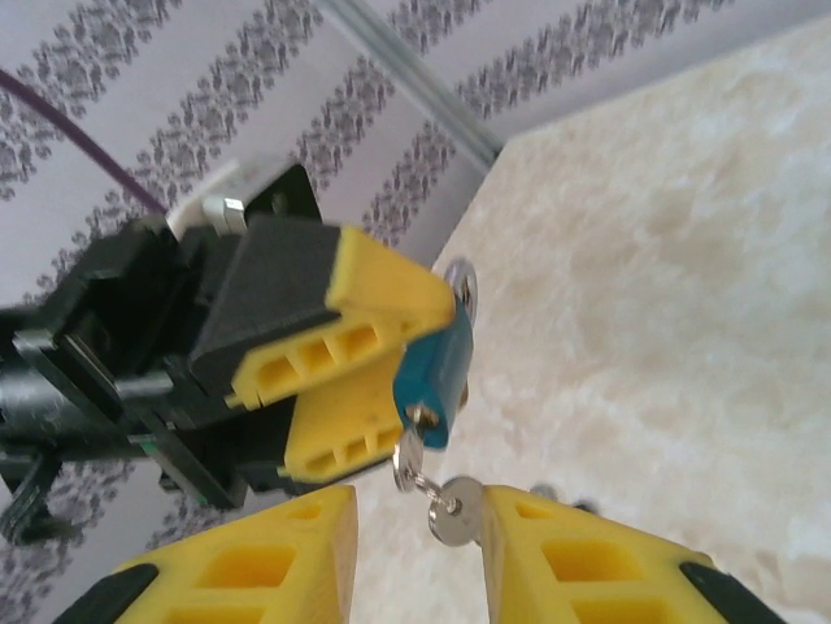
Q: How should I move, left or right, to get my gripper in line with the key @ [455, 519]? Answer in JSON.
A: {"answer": "right"}
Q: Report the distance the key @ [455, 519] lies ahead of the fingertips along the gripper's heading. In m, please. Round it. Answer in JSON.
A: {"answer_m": 0.03}
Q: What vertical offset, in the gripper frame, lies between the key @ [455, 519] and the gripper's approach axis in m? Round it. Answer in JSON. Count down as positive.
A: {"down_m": 0.04}
